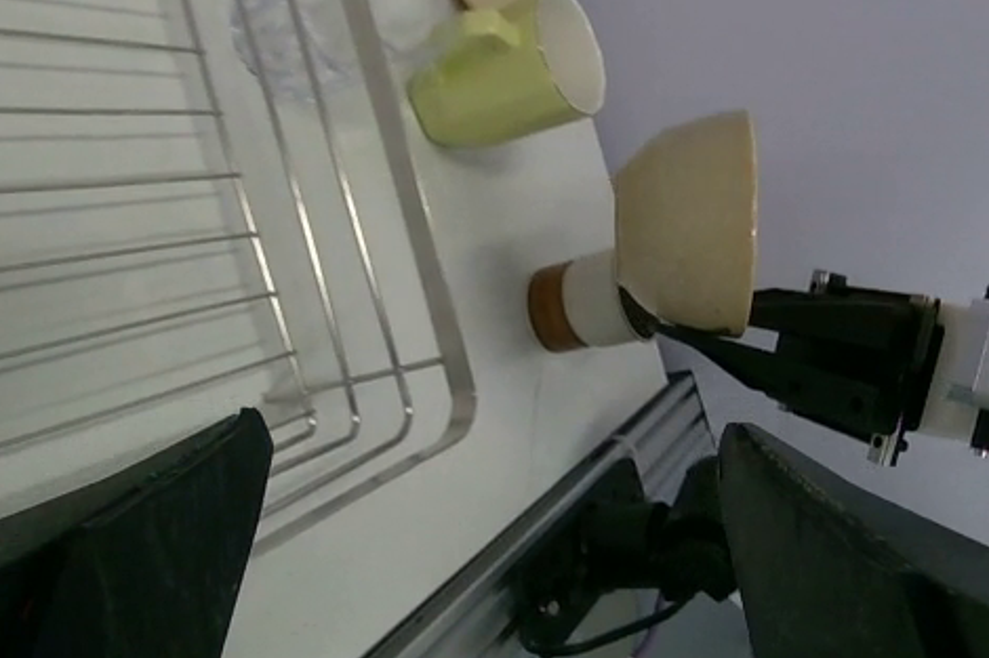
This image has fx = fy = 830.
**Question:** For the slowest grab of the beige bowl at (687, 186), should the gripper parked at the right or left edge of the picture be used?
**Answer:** left

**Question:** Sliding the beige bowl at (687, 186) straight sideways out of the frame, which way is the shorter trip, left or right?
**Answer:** right

